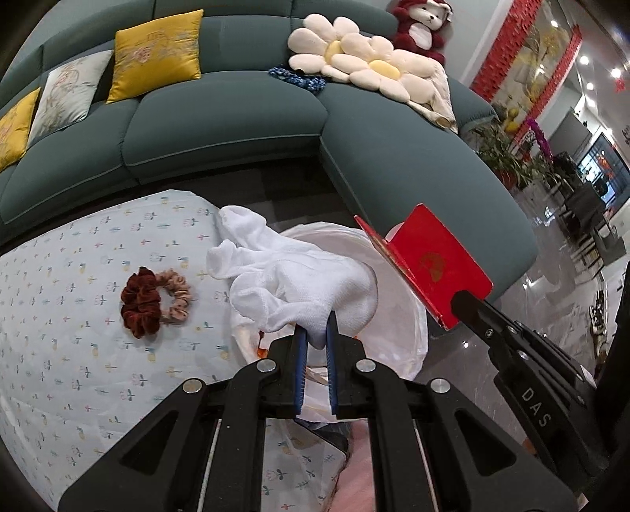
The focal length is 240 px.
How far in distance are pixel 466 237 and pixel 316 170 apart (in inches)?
31.30

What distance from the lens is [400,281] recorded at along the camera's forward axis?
1.129 feet

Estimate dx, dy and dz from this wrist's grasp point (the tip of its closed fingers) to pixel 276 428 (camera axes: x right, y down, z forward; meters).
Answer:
(-0.045, 0.165, 0.095)

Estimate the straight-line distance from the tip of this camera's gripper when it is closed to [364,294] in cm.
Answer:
3.0

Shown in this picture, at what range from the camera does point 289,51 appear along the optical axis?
881 millimetres

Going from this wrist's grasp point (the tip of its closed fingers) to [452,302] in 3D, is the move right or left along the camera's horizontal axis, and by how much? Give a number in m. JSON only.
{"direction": "right", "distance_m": 0.089}

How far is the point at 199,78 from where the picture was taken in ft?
2.284

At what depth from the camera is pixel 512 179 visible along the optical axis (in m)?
1.230

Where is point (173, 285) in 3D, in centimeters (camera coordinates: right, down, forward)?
(-18.5, 3.8, 27.5)

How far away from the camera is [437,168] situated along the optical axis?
651 mm

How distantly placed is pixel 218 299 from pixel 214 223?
13.1cm

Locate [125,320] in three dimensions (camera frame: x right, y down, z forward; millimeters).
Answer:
(-240, 81, 227)

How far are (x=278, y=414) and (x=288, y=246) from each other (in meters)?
0.094

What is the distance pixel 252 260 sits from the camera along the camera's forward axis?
12.5 cm

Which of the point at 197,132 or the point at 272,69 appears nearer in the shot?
the point at 197,132

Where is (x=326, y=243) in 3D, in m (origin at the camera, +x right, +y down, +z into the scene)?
(0.016, -0.018, 0.366)

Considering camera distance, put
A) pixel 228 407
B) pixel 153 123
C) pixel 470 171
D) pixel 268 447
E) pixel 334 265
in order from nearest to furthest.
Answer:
pixel 228 407 < pixel 334 265 < pixel 268 447 < pixel 153 123 < pixel 470 171

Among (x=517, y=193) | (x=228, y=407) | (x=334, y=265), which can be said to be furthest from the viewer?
(x=517, y=193)

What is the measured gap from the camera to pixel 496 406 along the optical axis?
70.6 centimetres

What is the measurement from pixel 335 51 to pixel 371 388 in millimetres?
1368

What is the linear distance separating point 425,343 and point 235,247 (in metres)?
0.277

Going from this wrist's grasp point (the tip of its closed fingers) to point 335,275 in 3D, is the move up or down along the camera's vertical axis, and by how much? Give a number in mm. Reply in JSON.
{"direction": "up", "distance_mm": 25}

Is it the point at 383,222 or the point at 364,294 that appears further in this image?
the point at 383,222

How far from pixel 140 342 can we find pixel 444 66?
1.964 meters

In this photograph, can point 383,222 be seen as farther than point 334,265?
Yes

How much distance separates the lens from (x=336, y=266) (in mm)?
131

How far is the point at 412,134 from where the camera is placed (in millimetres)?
731
